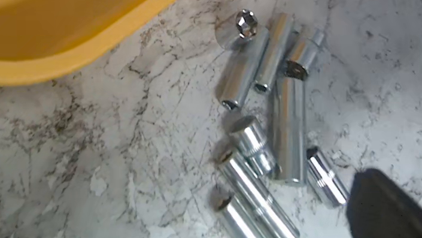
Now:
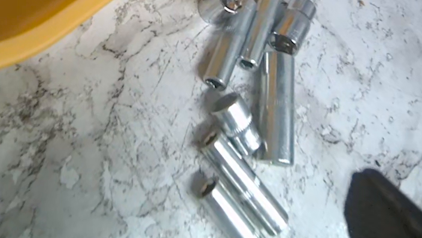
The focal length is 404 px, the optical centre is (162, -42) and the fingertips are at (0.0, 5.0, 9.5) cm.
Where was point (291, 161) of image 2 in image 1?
[302, 181]
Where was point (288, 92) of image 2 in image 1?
[299, 116]
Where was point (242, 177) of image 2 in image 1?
[255, 194]
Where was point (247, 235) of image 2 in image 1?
out of view
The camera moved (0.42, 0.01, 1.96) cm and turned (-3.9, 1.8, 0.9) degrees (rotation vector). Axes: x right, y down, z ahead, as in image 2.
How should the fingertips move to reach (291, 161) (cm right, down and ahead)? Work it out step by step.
In image 1: (302, 181)
Lens distortion: small, but non-square pixels can throw off triangulation
Depth by eye ≈ 18.0 cm
Right of the camera ≈ 5.7 cm
Down from the camera ≈ 8.5 cm
Offset = (right, down, depth) - fingertips = (5.7, 8.5, 18.0) - (0.0, 5.0, 9.5) = (5.7, 3.5, 8.5) cm
Between the fingers? no
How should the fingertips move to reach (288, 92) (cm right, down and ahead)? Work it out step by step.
In image 1: (299, 116)
Lens distortion: small, but non-square pixels can throw off triangulation
Depth by eye ≈ 18.8 cm
Right of the camera ≈ 5.8 cm
Down from the camera ≈ 5.8 cm
Offset = (right, down, depth) - fingertips = (5.8, 5.8, 18.8) - (0.0, 5.0, 9.5) = (5.8, 0.8, 9.3) cm
Between the fingers? no
